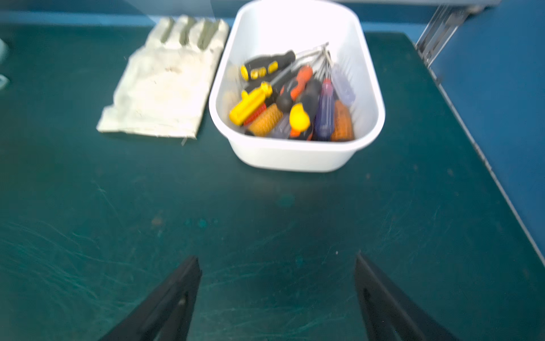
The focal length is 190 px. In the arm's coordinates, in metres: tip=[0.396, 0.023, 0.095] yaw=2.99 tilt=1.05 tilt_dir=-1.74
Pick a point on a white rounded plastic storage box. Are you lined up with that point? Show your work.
White rounded plastic storage box: at (271, 29)
Spot straight below the gripper: (275, 287)
Error right in the image: about -0.006 m
Error up in the image: about 0.320 m
Image right, in the arm's axes = (cos(yaw), sin(yaw)) = (cos(2.99), sin(2.99)) = (-0.989, 0.151)
Image up, in the arm's axes = (-sin(yaw), cos(yaw)) = (-0.151, -0.989)
Move = error right * image right + error up * image up = -0.006 * (-0.989, 0.151) + 0.320 * (-0.151, -0.989) = (-0.042, -0.317) m
Goal = tip + move = (0.396, 0.023) + (-0.042, -0.317) = (0.354, -0.294) m
Distance to move = sqrt((-0.042)^2 + (-0.317)^2) = 0.320 m
Lined up (within 0.02 m)? 0.320 >= 0.02, so no
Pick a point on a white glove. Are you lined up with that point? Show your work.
White glove: at (165, 83)
Spot straight below the gripper: (275, 287)
Error right in the image: about -0.159 m
Error up in the image: about 0.236 m
Image right, in the arm's axes = (cos(yaw), sin(yaw)) = (cos(2.99), sin(2.99)) = (-0.989, 0.151)
Image up, in the arm's axes = (-sin(yaw), cos(yaw)) = (-0.151, -0.989)
Move = error right * image right + error up * image up = -0.159 * (-0.989, 0.151) + 0.236 * (-0.151, -0.989) = (0.122, -0.257) m
Goal = tip + move = (0.396, 0.023) + (0.122, -0.257) = (0.518, -0.234) m
Distance to move = sqrt(0.122^2 + (-0.257)^2) = 0.284 m
Lined up (within 0.02 m)? 0.284 >= 0.02, so no
